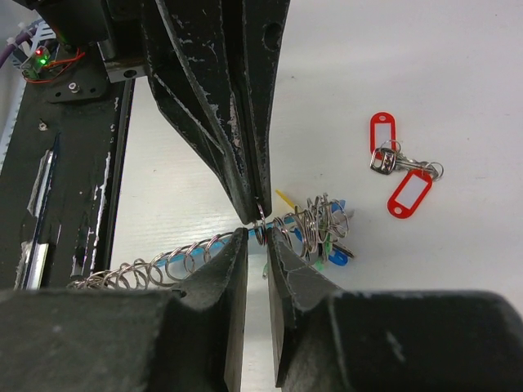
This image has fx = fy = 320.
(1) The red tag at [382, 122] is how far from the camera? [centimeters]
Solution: It's 29.8 cm away.
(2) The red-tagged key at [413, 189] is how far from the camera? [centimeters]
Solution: It's 26.9 cm away.
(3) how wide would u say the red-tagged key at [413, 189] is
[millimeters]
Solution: The red-tagged key at [413, 189]: about 21 mm.
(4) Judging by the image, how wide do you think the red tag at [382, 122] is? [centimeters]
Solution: Somewhere near 2.2 cm.
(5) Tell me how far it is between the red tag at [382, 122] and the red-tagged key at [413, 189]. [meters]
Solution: My estimate is 0.072 m.
